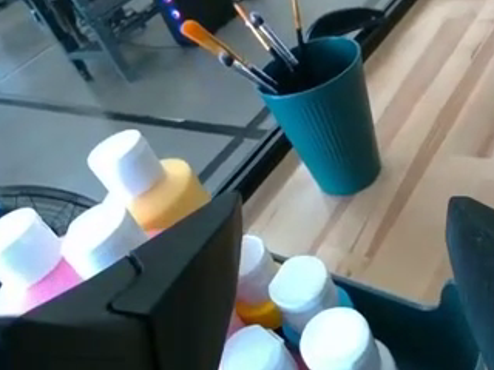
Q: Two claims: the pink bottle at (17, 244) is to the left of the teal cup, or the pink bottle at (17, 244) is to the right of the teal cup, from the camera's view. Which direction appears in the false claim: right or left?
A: Right.
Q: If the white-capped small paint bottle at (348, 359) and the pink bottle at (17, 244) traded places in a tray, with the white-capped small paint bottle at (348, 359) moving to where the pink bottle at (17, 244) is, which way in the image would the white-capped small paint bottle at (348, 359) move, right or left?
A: Left.
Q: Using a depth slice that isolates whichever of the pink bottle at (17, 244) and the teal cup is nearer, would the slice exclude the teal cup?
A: Yes.
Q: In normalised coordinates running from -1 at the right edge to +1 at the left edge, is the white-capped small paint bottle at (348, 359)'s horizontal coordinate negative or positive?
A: Negative.
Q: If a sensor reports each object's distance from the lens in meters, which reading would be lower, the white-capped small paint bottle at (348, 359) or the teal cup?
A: The white-capped small paint bottle.
